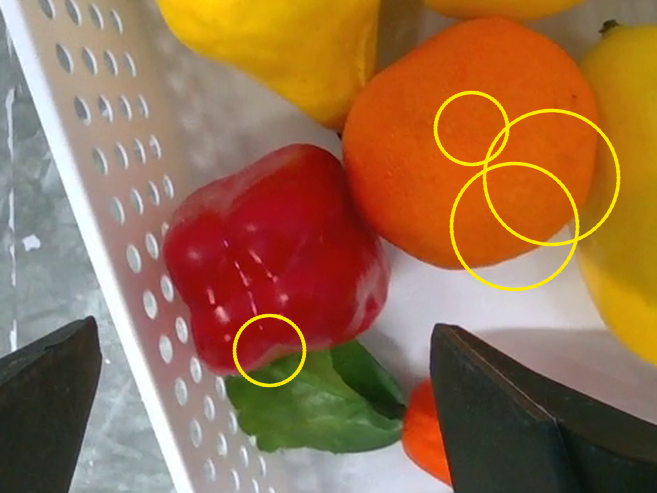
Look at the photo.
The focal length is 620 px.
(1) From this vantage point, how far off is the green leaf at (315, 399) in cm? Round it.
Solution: 24 cm
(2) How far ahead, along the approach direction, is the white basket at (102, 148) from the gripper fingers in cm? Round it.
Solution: 6 cm
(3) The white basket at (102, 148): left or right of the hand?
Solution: left
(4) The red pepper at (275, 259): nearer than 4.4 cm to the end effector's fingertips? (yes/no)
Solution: yes
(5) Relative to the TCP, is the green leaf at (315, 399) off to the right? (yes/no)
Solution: yes
